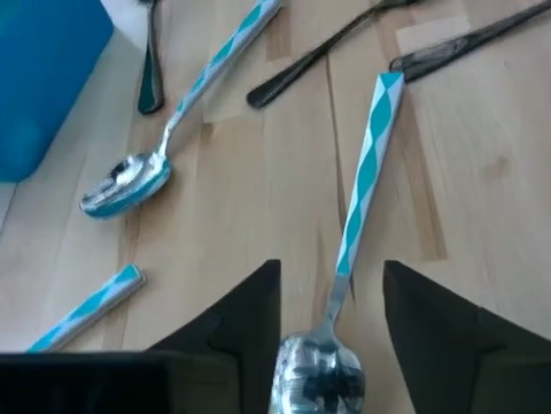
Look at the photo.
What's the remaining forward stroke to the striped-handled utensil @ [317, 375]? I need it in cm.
around 1.7 cm
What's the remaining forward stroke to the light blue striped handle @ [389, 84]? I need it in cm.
around 12.2 cm
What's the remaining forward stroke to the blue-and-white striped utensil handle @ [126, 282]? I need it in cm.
around 7.0 cm
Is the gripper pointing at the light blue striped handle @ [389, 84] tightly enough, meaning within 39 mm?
no
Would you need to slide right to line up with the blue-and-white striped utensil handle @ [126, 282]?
no
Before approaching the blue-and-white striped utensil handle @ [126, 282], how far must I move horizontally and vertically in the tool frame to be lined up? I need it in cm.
left: 9.9 cm; down: 4.5 cm
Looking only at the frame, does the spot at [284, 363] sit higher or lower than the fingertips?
lower
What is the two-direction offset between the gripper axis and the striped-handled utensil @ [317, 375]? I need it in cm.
left: 0.3 cm; down: 5.4 cm
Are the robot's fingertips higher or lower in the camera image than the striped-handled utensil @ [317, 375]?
higher
